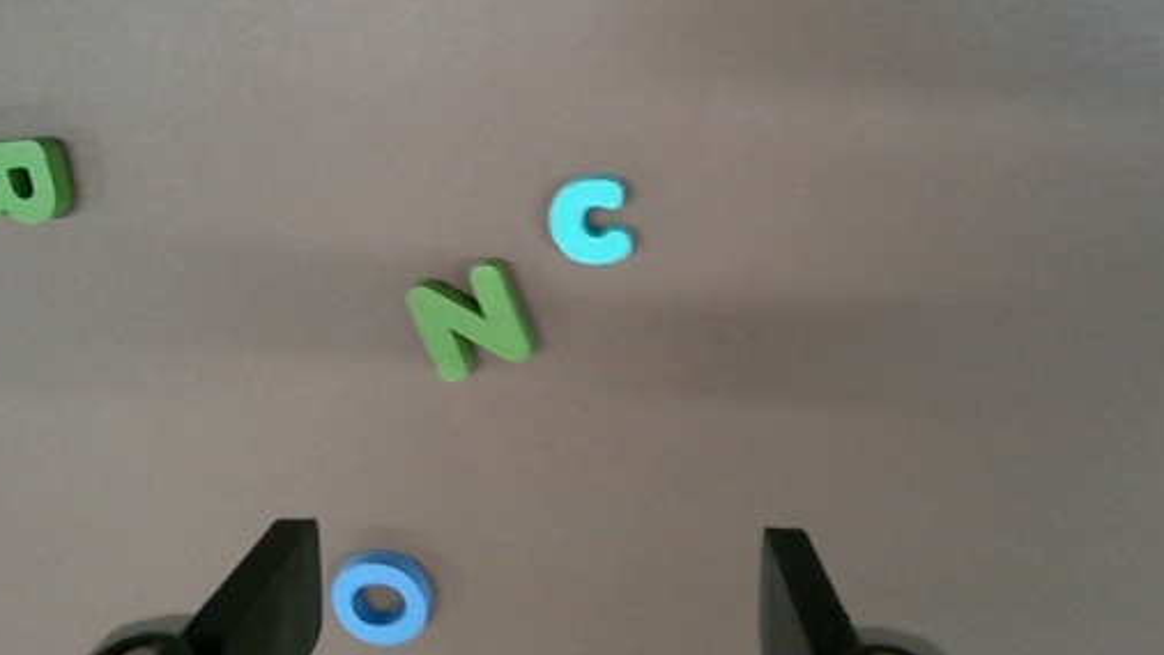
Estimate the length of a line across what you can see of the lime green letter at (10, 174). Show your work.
Physical size ≈ 2.2 cm
Endpoints: (7, 143), (14, 216)
Size in pixels = sqrt((14 - 7)^2 + (216 - 143)^2) = 73 px
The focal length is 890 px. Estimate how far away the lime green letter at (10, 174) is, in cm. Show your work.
Distance = focal length * physical size / size in pixels = 890 * 2.2 / 73 = 26.8 cm
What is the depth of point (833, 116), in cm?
24.5
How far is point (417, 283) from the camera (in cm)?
26.7
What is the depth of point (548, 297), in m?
0.267
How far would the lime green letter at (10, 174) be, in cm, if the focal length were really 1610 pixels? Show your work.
Distance = focal length * physical size / size in pixels = 1610 * 2.2 / 73 = 48.5 cm
